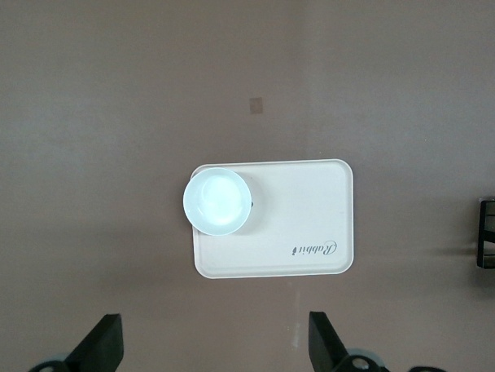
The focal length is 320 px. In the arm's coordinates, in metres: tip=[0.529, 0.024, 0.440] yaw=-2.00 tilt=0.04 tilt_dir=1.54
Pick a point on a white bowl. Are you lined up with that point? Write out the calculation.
White bowl: at (216, 195)
Where the gripper would land: (239, 210)
Offset right in the picture ≈ -0.040 m
Offset up in the picture ≈ 0.028 m
Picture right, in the arm's axes = (cos(yaw), sin(yaw)) = (cos(-2.00), sin(-2.00)) = (-0.416, -0.909)
Picture up, in the arm's axes = (-sin(yaw), cos(yaw)) = (0.909, -0.416)
Move = offset right · picture right + offset up · picture up = -0.040 · (-0.416, -0.909) + 0.028 · (0.909, -0.416) = (0.042, 0.025) m
Target = tip + move = (0.529, 0.024) + (0.042, 0.025) = (0.571, 0.049) m
Length of the move = √(0.042² + 0.025²) = 0.049 m
Lined up (within 0.02 m)? 0.049 ≥ 0.02, so no
